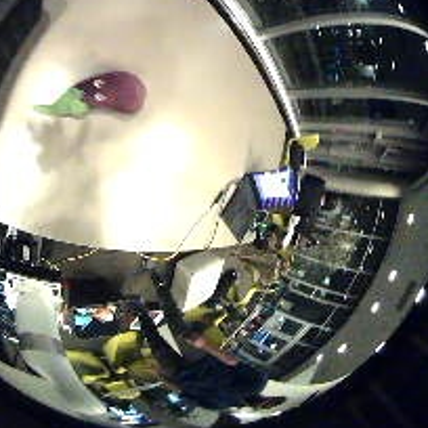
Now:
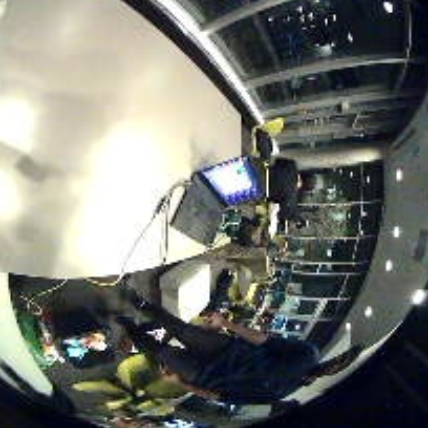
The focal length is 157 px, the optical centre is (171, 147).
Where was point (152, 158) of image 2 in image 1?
[220, 156]
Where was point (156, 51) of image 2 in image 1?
[234, 59]
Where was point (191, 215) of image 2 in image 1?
[236, 210]
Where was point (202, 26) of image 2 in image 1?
[258, 30]
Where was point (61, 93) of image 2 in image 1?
[166, 88]
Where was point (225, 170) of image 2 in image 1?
[272, 177]
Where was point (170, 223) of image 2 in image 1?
[221, 214]
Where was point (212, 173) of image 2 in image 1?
[261, 177]
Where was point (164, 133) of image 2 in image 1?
[232, 135]
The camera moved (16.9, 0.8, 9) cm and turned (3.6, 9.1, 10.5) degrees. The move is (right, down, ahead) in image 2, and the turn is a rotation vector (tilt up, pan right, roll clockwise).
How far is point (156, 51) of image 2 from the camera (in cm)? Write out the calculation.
Same point in image 1: (234, 59)
Lens distortion: too large to triangulate
Depth by eye ≈ 58.1 cm
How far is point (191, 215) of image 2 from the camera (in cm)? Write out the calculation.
Same point in image 1: (236, 210)
Lens distortion: too large to triangulate
Depth by eye ≈ 62.8 cm
